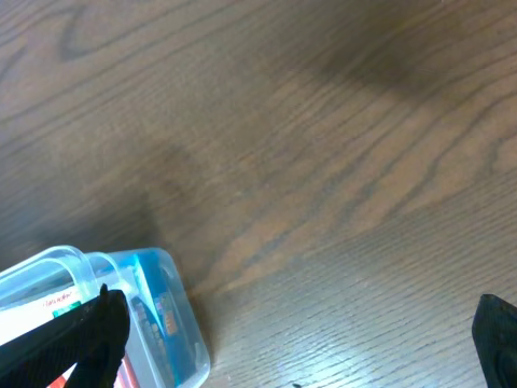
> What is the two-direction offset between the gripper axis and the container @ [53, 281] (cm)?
Left 15.8 centimeters, then down 7.2 centimeters
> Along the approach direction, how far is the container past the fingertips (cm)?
About 10.4 centimeters
